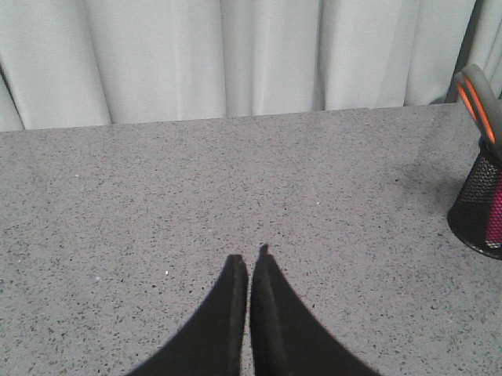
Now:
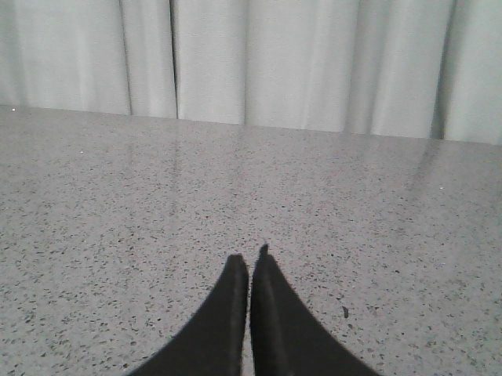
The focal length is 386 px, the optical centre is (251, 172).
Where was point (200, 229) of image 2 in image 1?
[57, 360]
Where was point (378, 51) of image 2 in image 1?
[249, 25]
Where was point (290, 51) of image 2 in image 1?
[147, 34]
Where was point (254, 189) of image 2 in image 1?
[122, 260]
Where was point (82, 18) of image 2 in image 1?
out of view
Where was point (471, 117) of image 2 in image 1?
[350, 85]
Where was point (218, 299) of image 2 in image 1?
on the gripper
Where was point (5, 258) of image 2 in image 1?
out of view
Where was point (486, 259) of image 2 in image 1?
[353, 318]
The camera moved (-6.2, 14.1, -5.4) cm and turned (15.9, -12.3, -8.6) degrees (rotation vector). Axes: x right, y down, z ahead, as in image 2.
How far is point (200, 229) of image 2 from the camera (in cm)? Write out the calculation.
Match in image 1: (57, 360)
Lens distortion: small
Without the rotation = (57, 360) rotated by (-15.9, 12.3, 8.6) degrees = (92, 459)
Shift in y = 459 − 229 = 230 px
Pixels from centre = 459 − 172 = 287 px
Depth = (focal length × move down − pixels from centre × move ahead) / shift = (386 × 14.1 − 287 × (-5.4)) / 230 = (5442.6 − (-1549.8)) / 230 = 6992.4 / 230 = 30.4 cm
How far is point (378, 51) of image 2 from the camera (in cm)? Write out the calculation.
Match in image 1: (249, 25)
Lens distortion: small
Without the rotation = (249, 25) rotated by (-15.9, 12.3, 8.6) degrees = (344, 144)
Shift in y = 144 − 51 = 93 px
Pixels from centre = 144 − 172 = -28 px
Depth = (focal length × move down − pixels from centre × move ahead) / shift = (386 × 14.1 − (-28) × (-5.4)) / 93 = (5442.6 − 151.2) / 93 = 5291.4 / 93 = 56.9 cm
